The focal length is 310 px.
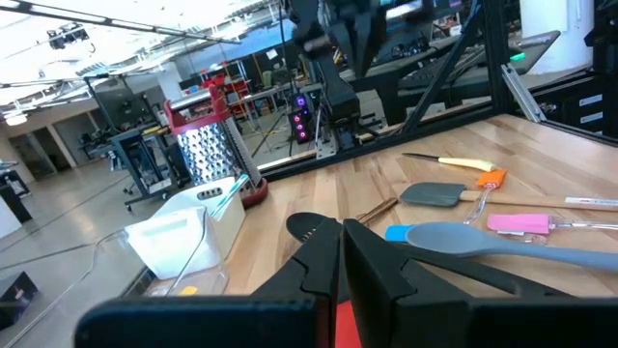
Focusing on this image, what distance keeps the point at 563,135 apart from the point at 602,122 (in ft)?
1.267

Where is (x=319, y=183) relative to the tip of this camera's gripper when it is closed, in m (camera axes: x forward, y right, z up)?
(0.549, 0.005, 0.005)

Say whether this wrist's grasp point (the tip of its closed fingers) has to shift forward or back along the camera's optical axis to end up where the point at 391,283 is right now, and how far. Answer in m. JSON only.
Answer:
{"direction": "back", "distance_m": 0.046}

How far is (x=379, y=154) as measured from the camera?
2.344 feet

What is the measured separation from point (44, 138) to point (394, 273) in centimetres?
559.3

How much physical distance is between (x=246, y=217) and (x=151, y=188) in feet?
10.649

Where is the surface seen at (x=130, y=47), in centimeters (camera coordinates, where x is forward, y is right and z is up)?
(410.5, -240.0, 170.3)

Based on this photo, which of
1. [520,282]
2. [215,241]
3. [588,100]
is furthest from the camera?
[588,100]

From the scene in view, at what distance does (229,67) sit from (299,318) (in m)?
4.684

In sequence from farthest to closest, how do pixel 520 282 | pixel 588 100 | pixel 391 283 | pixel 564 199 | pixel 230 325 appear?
pixel 588 100 > pixel 564 199 > pixel 520 282 > pixel 391 283 > pixel 230 325

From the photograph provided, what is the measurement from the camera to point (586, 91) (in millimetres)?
743

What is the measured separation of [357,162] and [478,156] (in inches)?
9.60

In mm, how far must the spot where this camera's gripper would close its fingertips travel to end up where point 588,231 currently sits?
356

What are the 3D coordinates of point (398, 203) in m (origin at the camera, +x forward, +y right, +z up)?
(0.500, 0.138, -0.043)

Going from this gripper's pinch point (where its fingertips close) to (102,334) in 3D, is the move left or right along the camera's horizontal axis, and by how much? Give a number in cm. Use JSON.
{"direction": "left", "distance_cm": 3.4}

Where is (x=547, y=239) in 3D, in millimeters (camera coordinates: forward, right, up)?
(329, 250, -67)

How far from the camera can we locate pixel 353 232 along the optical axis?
94 millimetres

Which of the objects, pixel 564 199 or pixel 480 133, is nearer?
pixel 564 199

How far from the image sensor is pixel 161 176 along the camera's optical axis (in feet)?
11.520

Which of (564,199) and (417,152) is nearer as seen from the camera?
(564,199)

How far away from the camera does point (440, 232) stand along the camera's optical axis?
355mm

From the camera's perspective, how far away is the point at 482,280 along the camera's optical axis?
0.275 metres

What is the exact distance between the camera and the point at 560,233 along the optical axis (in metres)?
0.333

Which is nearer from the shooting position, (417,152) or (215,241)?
(215,241)

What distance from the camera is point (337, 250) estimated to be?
0.081 meters

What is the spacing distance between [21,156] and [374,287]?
18.654ft

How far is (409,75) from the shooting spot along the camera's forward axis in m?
1.039
